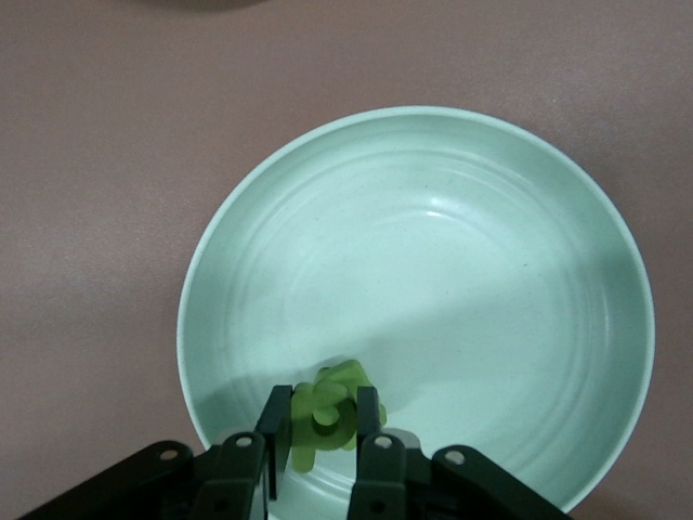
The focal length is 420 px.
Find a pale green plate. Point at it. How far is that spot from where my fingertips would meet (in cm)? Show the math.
Where the fingertips would meet: pixel (323, 423), depth ≈ 16.4 cm
Pale green plate: pixel (427, 244), depth ≈ 19.1 cm
Ahead = object depth - fingertip depth = 19.1 - 16.4 = 2.7 cm
Right of the fingertips ≈ 4.5 cm
Down from the fingertips ≈ -7.2 cm
Distance = √(ahead² + right² + down²) = √(2.7² + 4.5² + (-7.2)²) = 8.9 cm
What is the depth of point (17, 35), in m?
0.19
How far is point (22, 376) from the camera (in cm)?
20.8
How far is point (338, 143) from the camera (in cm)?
17.0
